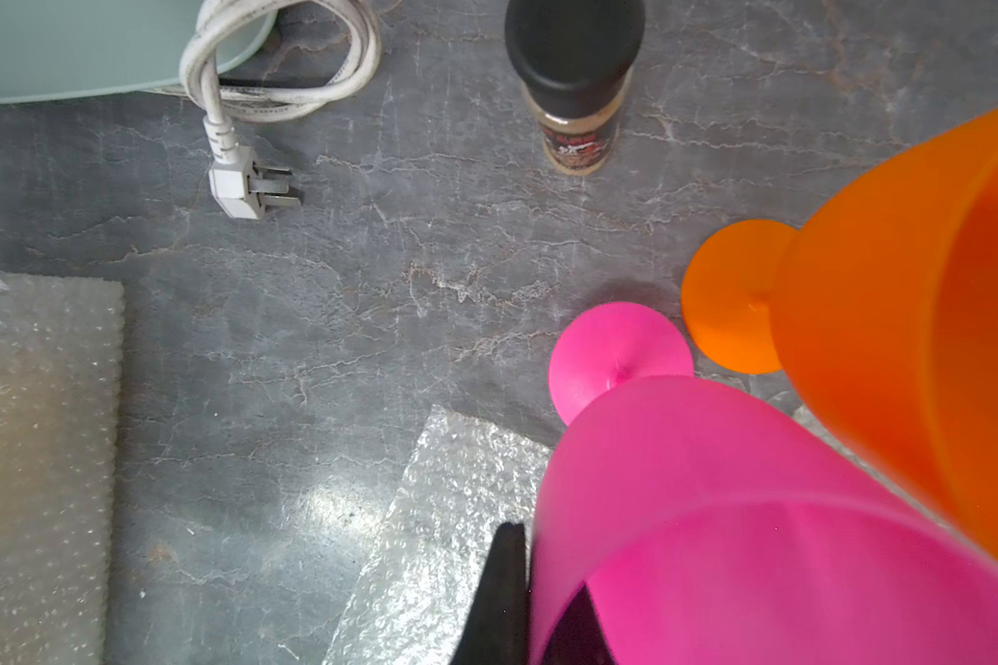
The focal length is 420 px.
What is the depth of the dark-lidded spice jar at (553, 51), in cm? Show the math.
True size ≈ 3.8 cm
Edges: (505, 39), (630, 72)
Size in pixels = √((630 - 505)² + (72 - 39)²) = 129 px
Distance = focal length · true size / size in pixels = 420 · 3.8 / 129 = 12.4 cm
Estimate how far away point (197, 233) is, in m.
0.25
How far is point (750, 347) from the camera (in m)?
0.22
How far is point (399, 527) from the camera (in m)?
0.24
